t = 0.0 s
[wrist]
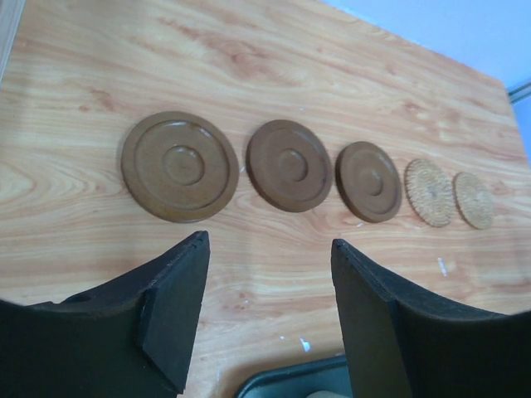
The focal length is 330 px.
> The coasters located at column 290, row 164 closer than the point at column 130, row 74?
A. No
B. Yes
A. No
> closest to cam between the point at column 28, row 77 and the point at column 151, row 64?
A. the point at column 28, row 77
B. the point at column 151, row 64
A. the point at column 28, row 77
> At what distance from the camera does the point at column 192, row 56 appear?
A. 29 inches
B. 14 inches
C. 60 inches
B. 14 inches
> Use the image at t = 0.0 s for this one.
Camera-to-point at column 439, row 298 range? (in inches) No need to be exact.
3 inches
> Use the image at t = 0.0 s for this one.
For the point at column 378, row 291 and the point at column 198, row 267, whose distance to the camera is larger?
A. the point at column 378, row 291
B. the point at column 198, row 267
B. the point at column 198, row 267
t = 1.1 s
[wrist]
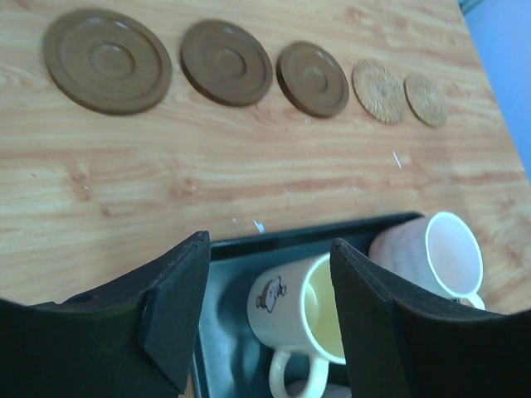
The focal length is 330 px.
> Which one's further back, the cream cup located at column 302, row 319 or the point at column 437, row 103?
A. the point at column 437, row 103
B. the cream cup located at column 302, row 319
A. the point at column 437, row 103
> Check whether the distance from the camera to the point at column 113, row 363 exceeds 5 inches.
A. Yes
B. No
B. No
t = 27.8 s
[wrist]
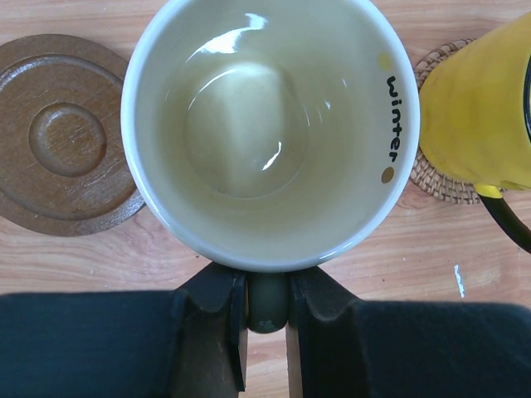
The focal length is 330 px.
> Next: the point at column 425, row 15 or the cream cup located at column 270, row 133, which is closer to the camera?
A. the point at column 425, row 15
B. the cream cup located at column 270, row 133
B. the cream cup located at column 270, row 133
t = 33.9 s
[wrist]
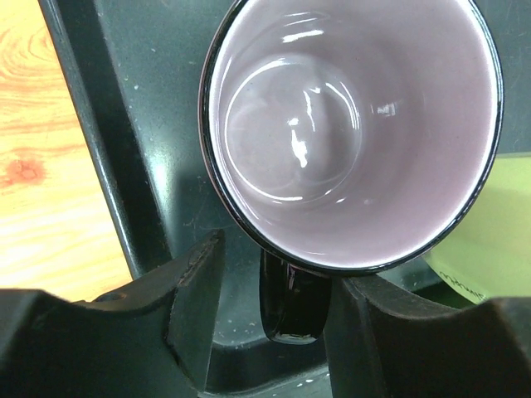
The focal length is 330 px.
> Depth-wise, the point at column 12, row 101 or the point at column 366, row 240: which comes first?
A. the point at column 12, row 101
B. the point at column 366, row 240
B. the point at column 366, row 240
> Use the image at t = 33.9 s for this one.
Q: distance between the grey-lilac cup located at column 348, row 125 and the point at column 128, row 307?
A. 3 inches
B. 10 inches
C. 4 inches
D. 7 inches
C. 4 inches
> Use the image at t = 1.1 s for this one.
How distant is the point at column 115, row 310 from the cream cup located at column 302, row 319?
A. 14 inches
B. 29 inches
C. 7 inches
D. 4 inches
C. 7 inches
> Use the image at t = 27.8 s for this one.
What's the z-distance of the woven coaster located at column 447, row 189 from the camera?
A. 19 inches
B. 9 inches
B. 9 inches
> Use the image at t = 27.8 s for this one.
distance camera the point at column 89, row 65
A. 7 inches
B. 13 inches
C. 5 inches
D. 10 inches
A. 7 inches
